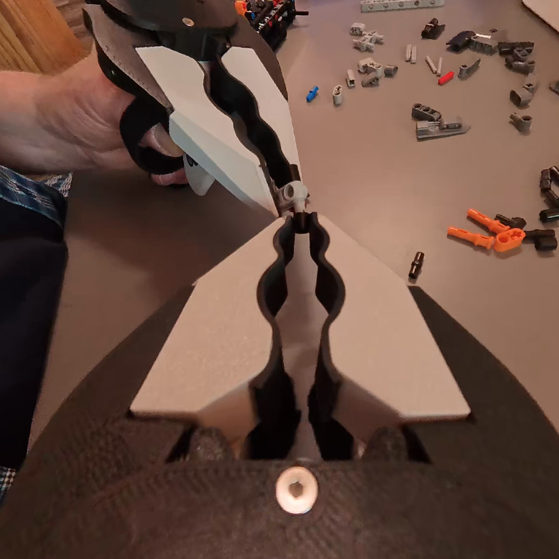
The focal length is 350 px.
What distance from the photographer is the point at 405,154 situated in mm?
237

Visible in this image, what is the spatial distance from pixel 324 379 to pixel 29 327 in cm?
21.8

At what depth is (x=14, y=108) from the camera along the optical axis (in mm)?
226

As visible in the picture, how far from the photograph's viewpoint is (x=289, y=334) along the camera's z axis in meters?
0.191

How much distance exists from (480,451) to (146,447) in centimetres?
5.6

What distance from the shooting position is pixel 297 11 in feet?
1.174

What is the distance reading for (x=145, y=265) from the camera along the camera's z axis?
23.9cm

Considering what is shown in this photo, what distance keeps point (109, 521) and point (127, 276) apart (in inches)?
8.11

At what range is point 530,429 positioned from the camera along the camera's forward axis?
0.200 feet

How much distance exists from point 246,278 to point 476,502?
0.223 ft

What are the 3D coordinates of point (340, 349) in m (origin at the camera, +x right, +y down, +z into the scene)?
(0.014, 0.015, 0.077)

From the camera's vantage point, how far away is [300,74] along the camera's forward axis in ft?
1.044

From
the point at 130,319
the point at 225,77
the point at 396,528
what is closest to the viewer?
the point at 396,528

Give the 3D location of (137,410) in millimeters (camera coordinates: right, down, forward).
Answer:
(-26, 24, 68)

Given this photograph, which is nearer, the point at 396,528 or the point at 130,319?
the point at 396,528

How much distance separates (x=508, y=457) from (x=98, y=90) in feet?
0.764

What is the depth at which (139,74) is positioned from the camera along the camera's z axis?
5.94 inches

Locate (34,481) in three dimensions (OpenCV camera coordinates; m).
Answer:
(-0.038, 0.031, 0.059)

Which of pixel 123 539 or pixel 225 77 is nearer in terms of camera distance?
pixel 123 539

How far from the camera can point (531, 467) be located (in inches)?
2.21

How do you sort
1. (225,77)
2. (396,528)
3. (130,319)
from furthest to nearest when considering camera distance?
(130,319) → (225,77) → (396,528)

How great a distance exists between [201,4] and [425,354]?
8.28 inches

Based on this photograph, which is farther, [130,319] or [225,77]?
[130,319]
